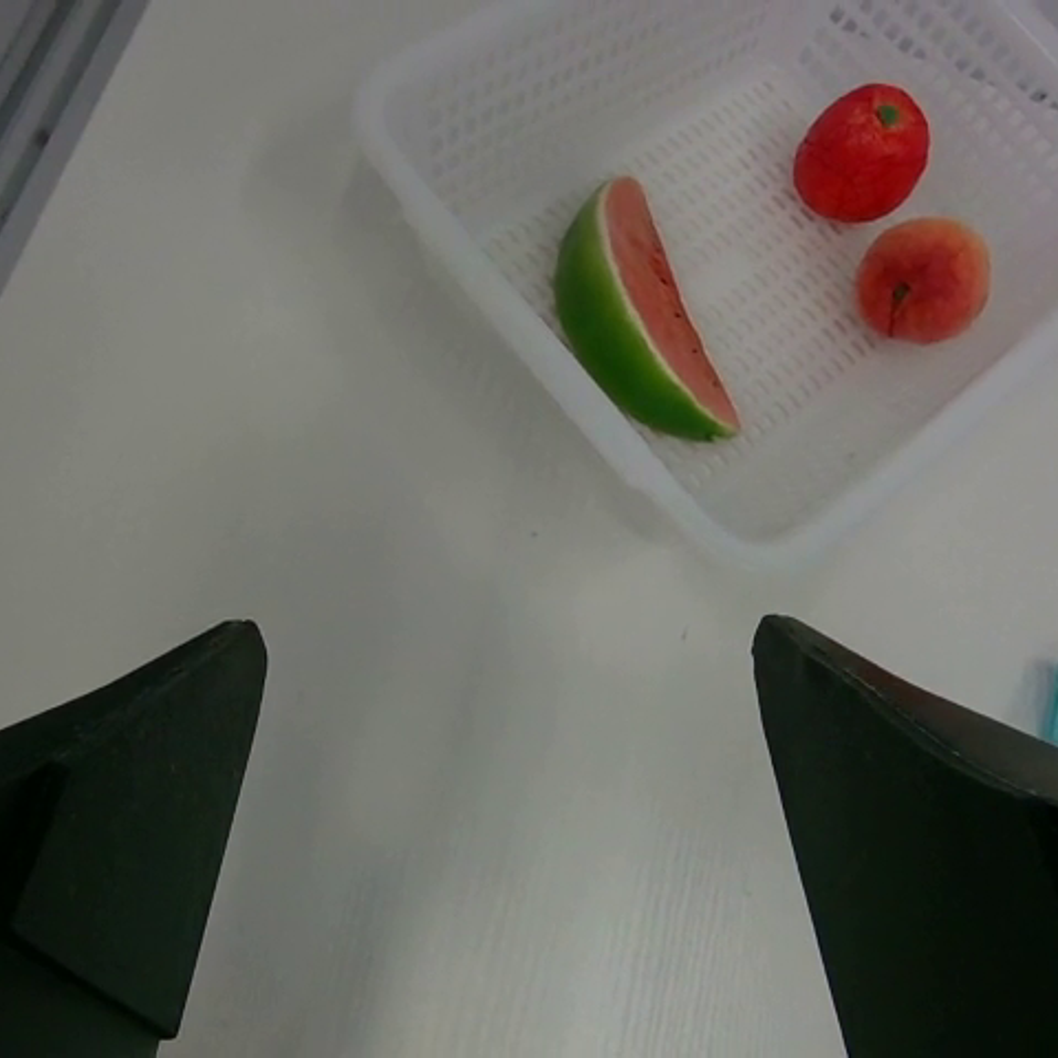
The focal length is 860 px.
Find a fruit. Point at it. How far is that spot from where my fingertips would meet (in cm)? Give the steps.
Where the fingertips would meet: at (506, 641), depth ≈ 14.9 cm
Fruit: at (858, 164), depth ≈ 44.5 cm
Ahead = object depth − fingertip depth = 44.5 − 14.9 = 29.6 cm
Right of the fingertips ≈ 18.6 cm
Down from the fingertips ≈ -21.0 cm
Distance = √(ahead² + right² + down²) = √(29.6² + 18.6² + (-21.0)²) = 40.8 cm
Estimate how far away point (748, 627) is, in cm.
41.6
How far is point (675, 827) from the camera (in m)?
0.381
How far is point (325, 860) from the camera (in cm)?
35.1
